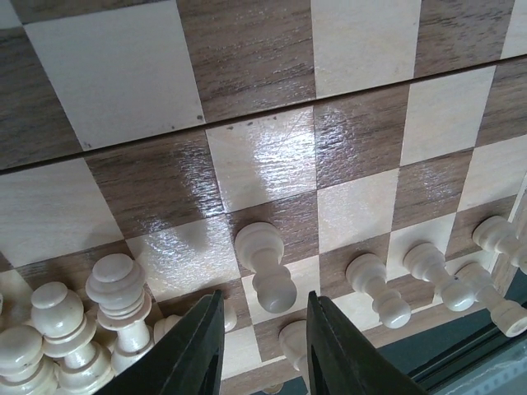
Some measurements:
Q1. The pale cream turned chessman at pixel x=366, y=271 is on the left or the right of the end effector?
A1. right

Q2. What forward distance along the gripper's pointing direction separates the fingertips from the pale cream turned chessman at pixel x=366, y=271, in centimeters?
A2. about 2.9 cm

